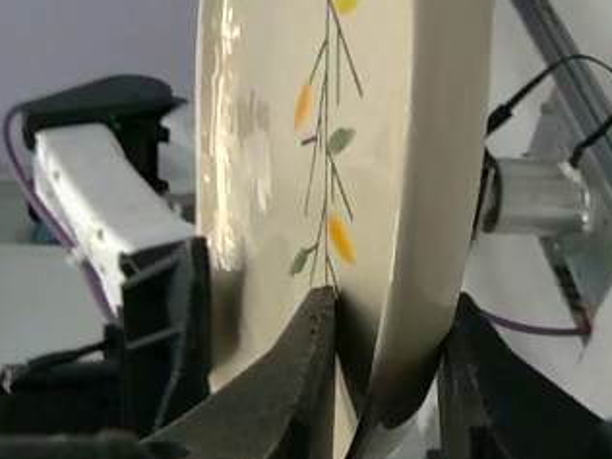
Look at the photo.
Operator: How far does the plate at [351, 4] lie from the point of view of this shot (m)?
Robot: 0.166
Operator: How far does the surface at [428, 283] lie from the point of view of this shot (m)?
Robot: 0.120
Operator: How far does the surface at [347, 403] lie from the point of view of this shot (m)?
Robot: 0.137
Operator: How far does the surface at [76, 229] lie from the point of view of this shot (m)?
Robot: 0.511
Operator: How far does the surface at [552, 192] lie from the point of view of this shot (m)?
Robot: 0.601
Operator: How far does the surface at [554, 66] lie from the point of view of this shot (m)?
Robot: 0.647
